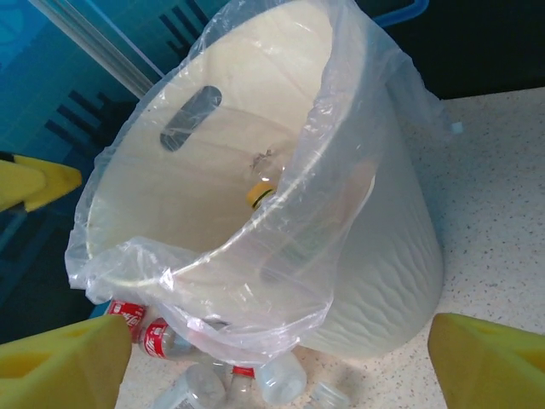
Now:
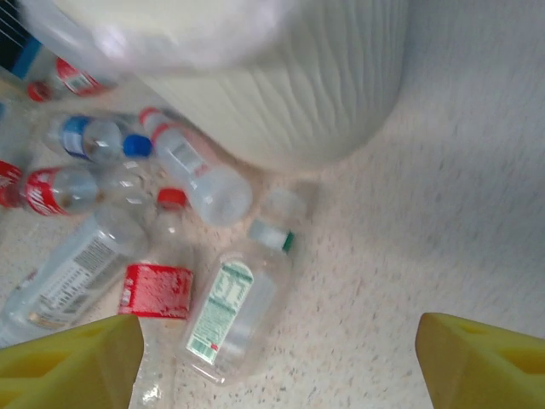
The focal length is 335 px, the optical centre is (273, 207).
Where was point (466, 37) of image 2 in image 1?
[503, 244]
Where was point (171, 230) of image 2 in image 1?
[243, 390]
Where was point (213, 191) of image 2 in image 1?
[274, 376]
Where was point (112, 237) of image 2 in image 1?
[196, 397]
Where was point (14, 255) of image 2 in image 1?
[130, 380]
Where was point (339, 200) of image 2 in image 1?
[382, 394]
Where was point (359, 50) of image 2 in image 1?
[375, 310]
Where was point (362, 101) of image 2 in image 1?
[390, 326]
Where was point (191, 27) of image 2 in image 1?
[240, 343]
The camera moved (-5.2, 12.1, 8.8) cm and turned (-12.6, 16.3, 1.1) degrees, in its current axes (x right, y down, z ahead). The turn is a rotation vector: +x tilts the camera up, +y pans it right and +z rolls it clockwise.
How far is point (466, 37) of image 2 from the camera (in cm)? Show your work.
Match in image 1: (503, 244)
Lens distortion: small
With the camera's turn undone = (503, 244) rotated by (12.6, -16.3, -1.1) degrees = (383, 167)
Shift in y = 167 − 37 = 130 px
Pixels from centre = 167 − 207 = -40 px
Depth = (focal length × move down − pixels from centre × move ahead) / shift = (335 × 12.1 − (-40) × 8.8) / 130 = (4053.5 − (-352)) / 130 = 4405.5 / 130 = 33.9 cm
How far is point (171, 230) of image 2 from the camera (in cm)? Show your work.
Match in image 1: (243, 390)
Lens distortion: small
With the camera's turn undone = (243, 390) rotated by (12.6, -16.3, -1.1) degrees = (152, 313)
Shift in y = 313 − 230 = 83 px
Pixels from centre = 313 − 207 = 106 px
Depth = (focal length × move down − pixels from centre × move ahead) / shift = (335 × 12.1 − 106 × 8.8) / 83 = (4053.5 − 932.8) / 83 = 3120.7 / 83 = 37.6 cm
